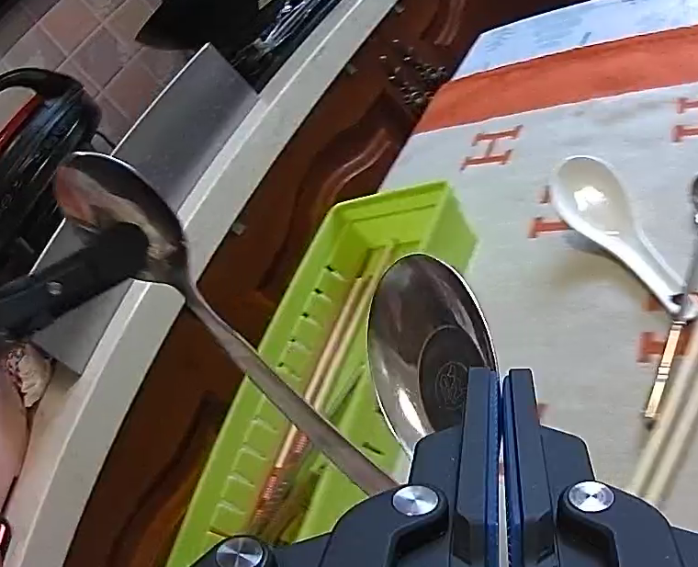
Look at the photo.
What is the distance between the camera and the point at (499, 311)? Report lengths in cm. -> The point at (499, 311) sits about 31.9 centimeters away.
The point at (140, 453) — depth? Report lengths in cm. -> Depth: 48.7 centimeters.
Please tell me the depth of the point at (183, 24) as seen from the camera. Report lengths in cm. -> It's about 75.2 centimeters away.
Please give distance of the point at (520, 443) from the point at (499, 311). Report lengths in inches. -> Close to 9.2 inches.
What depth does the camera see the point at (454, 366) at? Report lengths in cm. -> 13.7 centimeters or so.
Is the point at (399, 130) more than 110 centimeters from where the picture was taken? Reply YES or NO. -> NO
